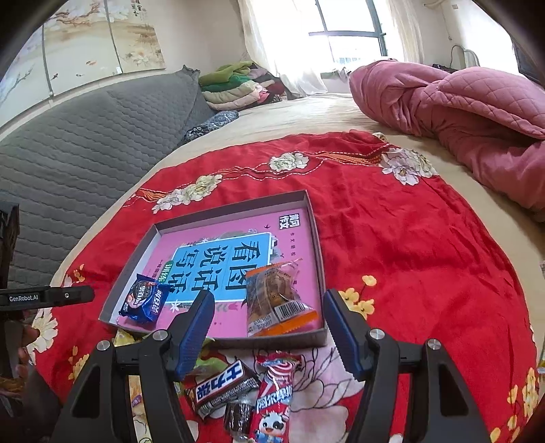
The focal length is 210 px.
front-most of the red cloth located at [408, 238], the red stick packet located at [272, 399]: The red stick packet.
farther of the chocolate bar located at [221, 385] and the blue packet located at [145, 300]: The blue packet.
the spot at [151, 167] z-depth: 36.2 inches.
the spot at [202, 132] camera depth: 44.0 inches.
the spot at [232, 268] camera distance: 10.6 inches.
